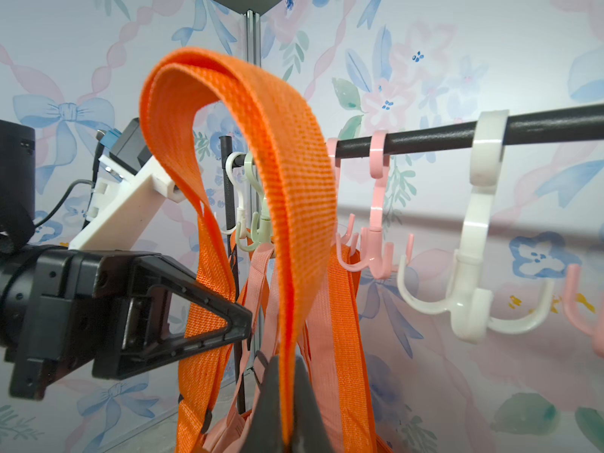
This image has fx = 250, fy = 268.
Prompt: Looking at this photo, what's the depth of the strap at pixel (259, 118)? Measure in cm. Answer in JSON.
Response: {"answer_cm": 6.0}

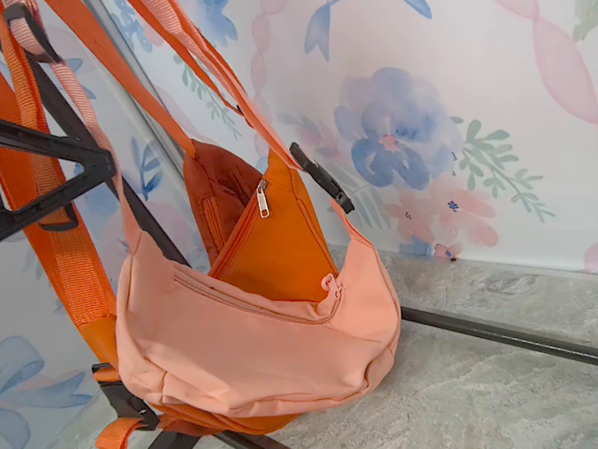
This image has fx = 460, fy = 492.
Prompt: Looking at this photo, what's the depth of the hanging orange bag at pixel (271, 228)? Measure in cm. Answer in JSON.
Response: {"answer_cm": 46.7}

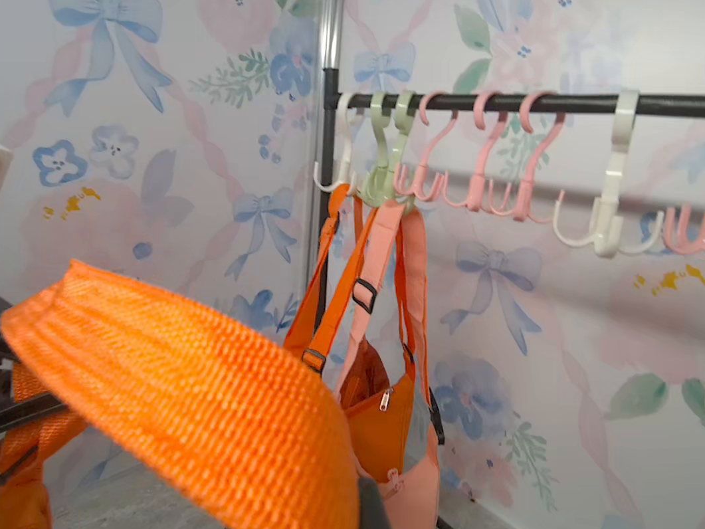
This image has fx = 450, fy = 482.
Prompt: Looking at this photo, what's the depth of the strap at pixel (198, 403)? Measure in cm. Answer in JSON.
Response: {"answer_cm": 7.0}

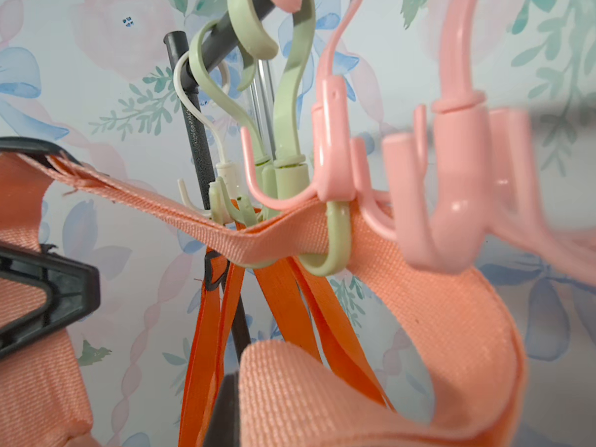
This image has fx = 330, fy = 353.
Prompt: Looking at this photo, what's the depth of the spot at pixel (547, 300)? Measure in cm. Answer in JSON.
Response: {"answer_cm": 32.0}

